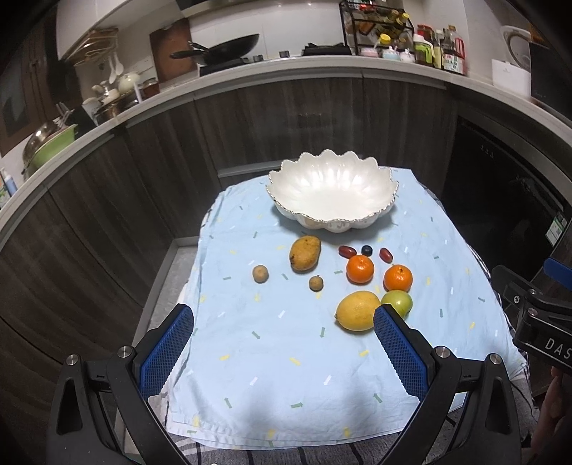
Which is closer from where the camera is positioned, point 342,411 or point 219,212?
point 342,411

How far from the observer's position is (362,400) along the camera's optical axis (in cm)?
21.0

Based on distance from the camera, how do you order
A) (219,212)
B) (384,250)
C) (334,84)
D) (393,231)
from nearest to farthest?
(384,250)
(393,231)
(219,212)
(334,84)

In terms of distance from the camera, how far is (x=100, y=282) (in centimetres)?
58.4

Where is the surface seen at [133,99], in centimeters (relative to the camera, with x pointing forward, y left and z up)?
(85.2, 87.7, 84.3)

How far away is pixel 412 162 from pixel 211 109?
0.819 meters

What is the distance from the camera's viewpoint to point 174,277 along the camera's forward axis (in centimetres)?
104.6

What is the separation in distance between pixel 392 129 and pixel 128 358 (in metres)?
0.908

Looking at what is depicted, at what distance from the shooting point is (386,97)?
58.9 cm

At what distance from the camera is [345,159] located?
0.532m

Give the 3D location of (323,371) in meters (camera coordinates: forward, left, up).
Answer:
(0.247, -0.053, -0.166)

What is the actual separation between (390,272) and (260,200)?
0.353 meters

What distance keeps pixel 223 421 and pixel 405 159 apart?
0.985 m

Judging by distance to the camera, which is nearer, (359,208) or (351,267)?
(351,267)

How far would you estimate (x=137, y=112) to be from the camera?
600mm

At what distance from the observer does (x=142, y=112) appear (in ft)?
2.037

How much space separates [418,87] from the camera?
1.747 feet
